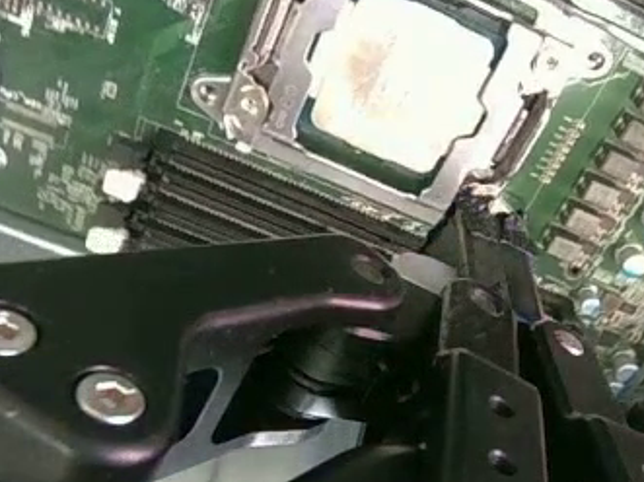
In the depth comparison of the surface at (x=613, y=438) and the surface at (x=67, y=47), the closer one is the surface at (x=613, y=438).
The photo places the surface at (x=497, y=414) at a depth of 0.087 m.
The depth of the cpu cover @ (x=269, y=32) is 0.209 m.
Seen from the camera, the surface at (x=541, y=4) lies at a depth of 0.203 m.
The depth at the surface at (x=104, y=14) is 0.220 m.
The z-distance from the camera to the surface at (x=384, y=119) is 0.217 m.
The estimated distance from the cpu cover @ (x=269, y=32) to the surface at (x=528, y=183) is 0.087 m.
